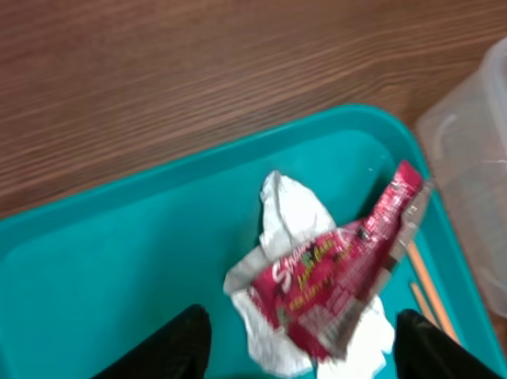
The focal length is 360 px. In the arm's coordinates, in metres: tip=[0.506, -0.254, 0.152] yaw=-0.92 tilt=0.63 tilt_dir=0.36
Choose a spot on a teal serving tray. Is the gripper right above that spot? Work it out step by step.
Teal serving tray: at (85, 270)
Going straight down, the gripper lands at: (264, 285)
Offset right in the image ≈ -0.107 m
Offset up in the image ≈ 0.006 m
Image right, in the arm's axes = (cos(yaw), sin(yaw)) = (cos(-0.92), sin(-0.92)) = (0.606, -0.796)
Image up, in the arm's axes = (-sin(yaw), cos(yaw)) = (0.796, 0.606)
Move = offset right × image right + offset up × image up = -0.107 × (0.606, -0.796) + 0.006 × (0.796, 0.606) = (-0.060, 0.089) m
New position = tip + move = (0.506, -0.254) + (-0.060, 0.089) = (0.446, -0.165) m
Distance to move = √((-0.060)² + 0.089²) = 0.107 m
Lined up (within 0.02 m)? 0.107 ≥ 0.02, so no
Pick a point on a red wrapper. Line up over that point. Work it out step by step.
Red wrapper: at (311, 291)
Going straight down, the gripper lands at: (264, 285)
Offset right in the image ≈ 0.026 m
Offset up in the image ≈ -0.005 m
Image right, in the arm's axes = (cos(yaw), sin(yaw)) = (cos(-0.92), sin(-0.92)) = (0.606, -0.796)
Image up, in the arm's axes = (-sin(yaw), cos(yaw)) = (0.796, 0.606)
Move = offset right × image right + offset up × image up = 0.026 × (0.606, -0.796) + (-0.005) × (0.796, 0.606) = (0.012, -0.024) m
New position = tip + move = (0.506, -0.254) + (0.012, -0.024) = (0.518, -0.278) m
Distance to move = √(0.012² + (-0.024)²) = 0.027 m
Lined up already (within 0.02 m)? 0.027 ≥ 0.02, so no
